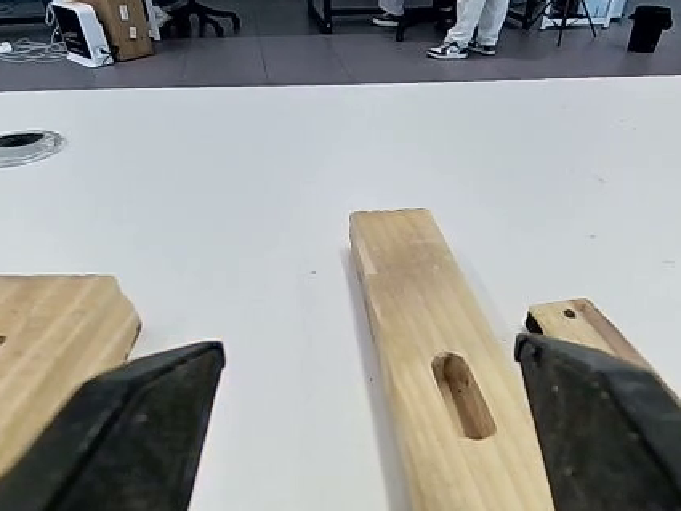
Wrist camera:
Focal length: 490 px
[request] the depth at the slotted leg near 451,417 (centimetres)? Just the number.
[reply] 13.9
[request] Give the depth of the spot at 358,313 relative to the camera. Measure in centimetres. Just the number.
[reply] 19.3
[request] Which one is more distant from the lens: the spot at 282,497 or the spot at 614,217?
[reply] spot at 614,217
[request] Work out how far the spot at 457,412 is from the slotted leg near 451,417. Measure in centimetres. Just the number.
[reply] 0.6
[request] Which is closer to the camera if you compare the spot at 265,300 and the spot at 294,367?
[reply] spot at 294,367
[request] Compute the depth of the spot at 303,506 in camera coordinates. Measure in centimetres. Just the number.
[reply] 12.9
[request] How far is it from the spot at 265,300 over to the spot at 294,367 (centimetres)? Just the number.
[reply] 4.2
